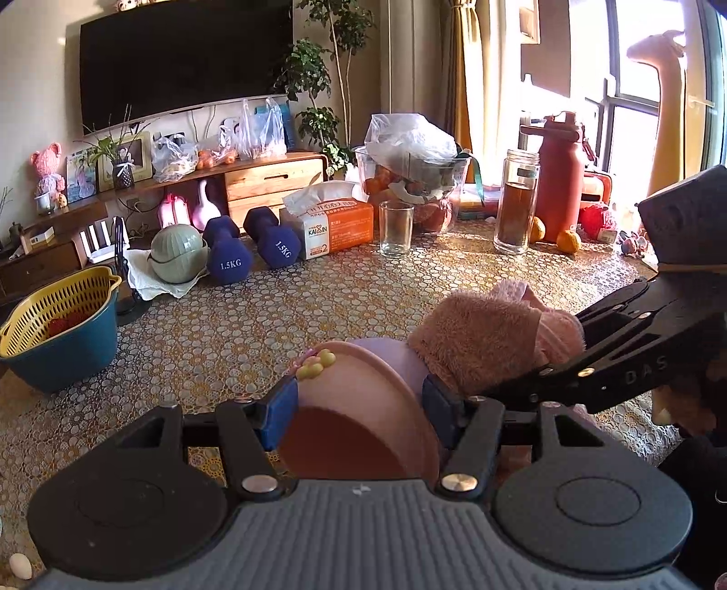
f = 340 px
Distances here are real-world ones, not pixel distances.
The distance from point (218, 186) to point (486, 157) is 1.38 m.
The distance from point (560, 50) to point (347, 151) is 1.82 m.
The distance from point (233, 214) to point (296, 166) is 0.39 m.
